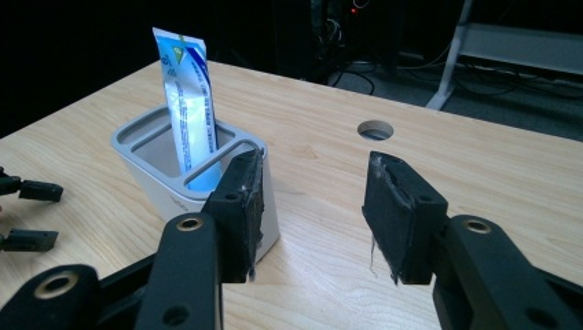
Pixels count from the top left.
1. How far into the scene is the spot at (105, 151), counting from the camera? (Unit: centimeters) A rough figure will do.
approximately 45cm
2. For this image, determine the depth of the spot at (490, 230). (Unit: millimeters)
approximately 67mm
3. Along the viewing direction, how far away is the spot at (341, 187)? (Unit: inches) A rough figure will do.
approximately 14in
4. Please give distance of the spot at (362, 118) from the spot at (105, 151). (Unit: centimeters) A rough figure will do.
approximately 39cm
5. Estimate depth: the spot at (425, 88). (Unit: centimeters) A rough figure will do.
approximately 168cm
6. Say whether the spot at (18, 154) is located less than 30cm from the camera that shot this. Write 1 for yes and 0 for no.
0
